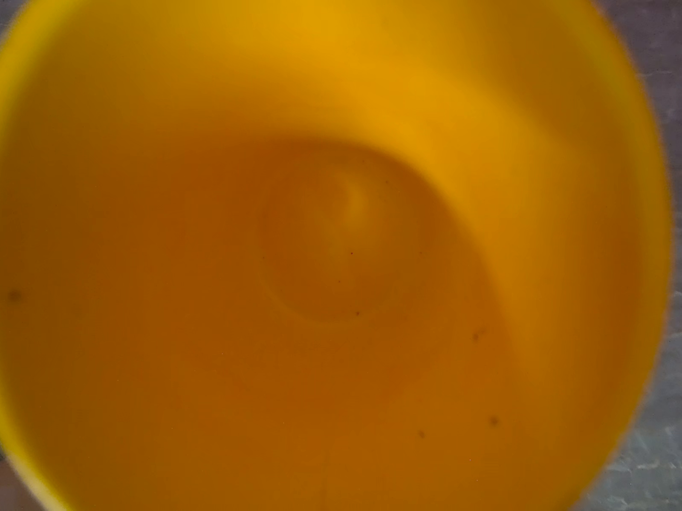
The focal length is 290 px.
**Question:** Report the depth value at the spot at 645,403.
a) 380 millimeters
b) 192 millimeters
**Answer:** b

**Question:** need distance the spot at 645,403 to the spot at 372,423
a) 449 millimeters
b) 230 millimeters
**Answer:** b

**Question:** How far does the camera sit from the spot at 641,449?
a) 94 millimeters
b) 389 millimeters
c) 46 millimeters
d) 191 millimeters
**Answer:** d

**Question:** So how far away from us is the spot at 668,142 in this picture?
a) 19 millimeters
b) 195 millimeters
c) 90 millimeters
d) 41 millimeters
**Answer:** b

